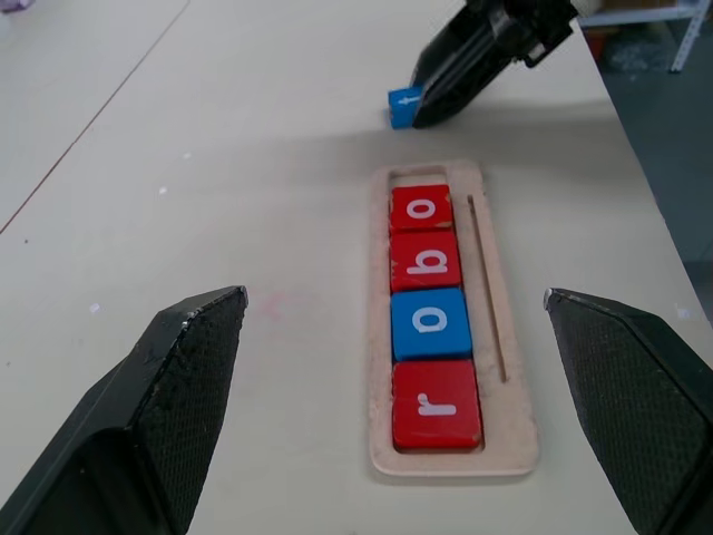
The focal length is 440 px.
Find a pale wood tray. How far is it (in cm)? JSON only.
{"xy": [508, 451], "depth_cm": 14.8}
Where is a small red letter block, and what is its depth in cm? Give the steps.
Location: (419, 206)
Opposite edges: (392, 210), (450, 206)
Apparent size = √((450 - 392)² + (210 - 206)²) = 58 px
Real size ≈ 2.9 cm
Depth = focal length × real size / apparent size = 440 × 2.9 / 58 = 22.0 cm
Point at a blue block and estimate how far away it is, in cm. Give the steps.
Location: (429, 318)
Opposite edges: (392, 328), (466, 322)
Apparent size = √((466 - 392)² + (328 - 322)²) = 74 px
Real size ≈ 3.0 cm
Depth = focal length × real size / apparent size = 440 × 3.0 / 74 = 17.8 cm
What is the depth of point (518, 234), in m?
0.21
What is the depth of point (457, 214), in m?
0.22
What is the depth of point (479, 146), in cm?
25.8
